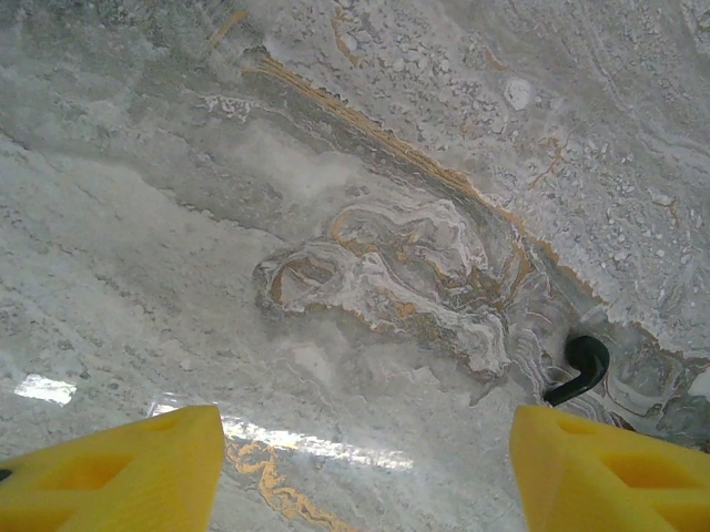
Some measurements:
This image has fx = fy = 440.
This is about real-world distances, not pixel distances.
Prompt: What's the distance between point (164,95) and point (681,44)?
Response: 18.9cm.

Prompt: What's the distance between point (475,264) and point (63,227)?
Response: 12.9cm.

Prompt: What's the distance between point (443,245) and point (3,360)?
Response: 13.6cm.

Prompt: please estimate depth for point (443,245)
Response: 15.3cm.

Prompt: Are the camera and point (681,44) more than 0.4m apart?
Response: No.

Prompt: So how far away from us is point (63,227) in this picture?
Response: 11.6cm.

